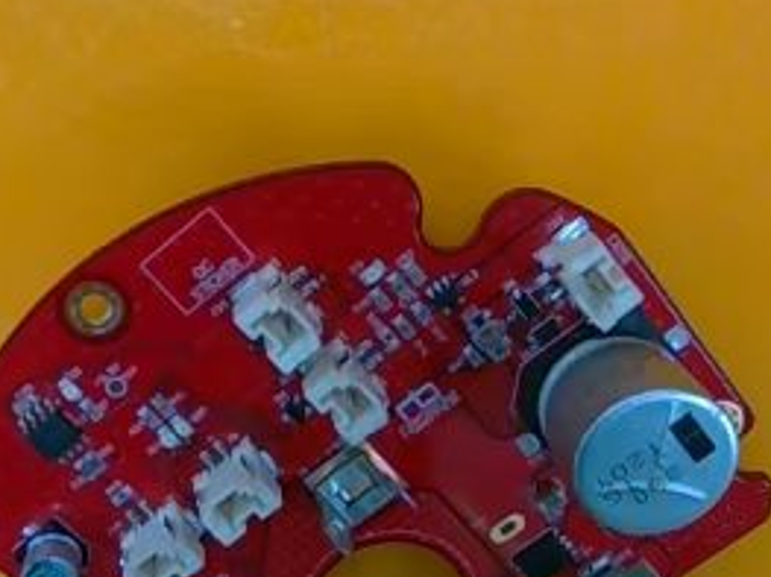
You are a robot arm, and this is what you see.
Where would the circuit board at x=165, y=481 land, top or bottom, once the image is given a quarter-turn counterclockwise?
Bottom.
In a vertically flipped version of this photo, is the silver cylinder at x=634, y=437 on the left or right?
Right.
